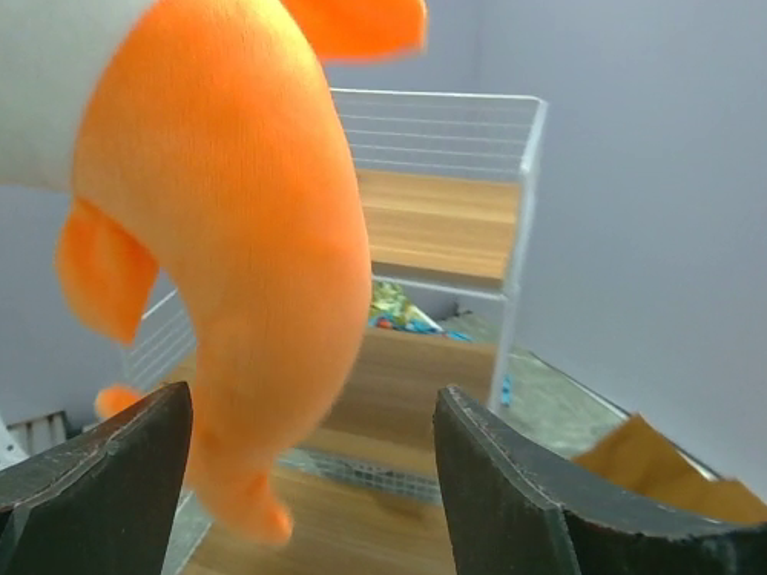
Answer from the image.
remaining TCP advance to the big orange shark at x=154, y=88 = 3.7 cm
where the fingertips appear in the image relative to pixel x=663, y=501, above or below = Above
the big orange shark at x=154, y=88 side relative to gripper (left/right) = Left
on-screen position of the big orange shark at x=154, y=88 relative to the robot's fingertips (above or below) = Above
